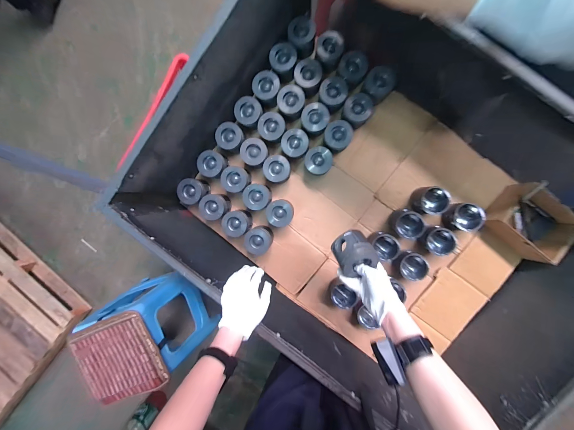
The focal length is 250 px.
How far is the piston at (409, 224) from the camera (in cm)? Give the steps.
Edge pixels: (388, 224), (425, 224)
Actual size ≈ 11.9 cm
Size in pixels = 425 - 388 = 37 px
Depth = focal length · actual size / size in pixels = 250 · 11.9 / 37 = 80.4 cm
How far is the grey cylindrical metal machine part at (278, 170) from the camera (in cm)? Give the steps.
Edge pixels: (276, 154), (276, 183)
Actual size ≈ 9.5 cm
Size in pixels = 183 - 154 = 29 px
Depth = focal length · actual size / size in pixels = 250 · 9.5 / 29 = 81.9 cm
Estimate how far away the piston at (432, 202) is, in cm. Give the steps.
Edge pixels: (408, 200), (450, 200)
Actual size ≈ 13.2 cm
Size in pixels = 450 - 408 = 42 px
Depth = focal length · actual size / size in pixels = 250 · 13.2 / 42 = 78.6 cm
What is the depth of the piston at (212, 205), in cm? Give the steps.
Edge pixels: (198, 207), (230, 207)
Actual size ≈ 11.1 cm
Size in pixels = 230 - 198 = 32 px
Depth = focal length · actual size / size in pixels = 250 · 11.1 / 32 = 86.7 cm
